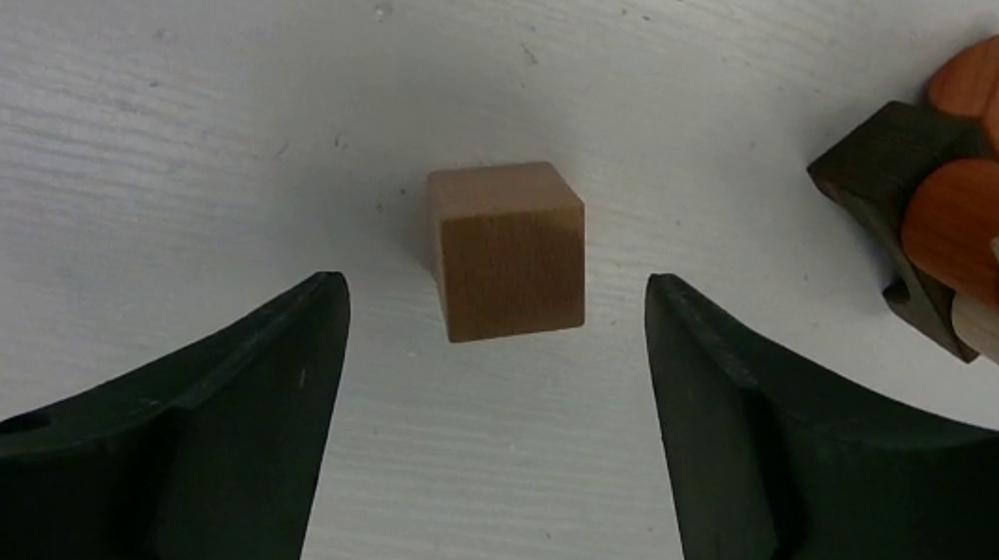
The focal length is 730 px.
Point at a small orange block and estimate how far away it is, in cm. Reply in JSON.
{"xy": [506, 220], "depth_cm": 14.9}
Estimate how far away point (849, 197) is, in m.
0.181
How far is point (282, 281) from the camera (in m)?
0.174
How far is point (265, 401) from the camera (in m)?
0.107
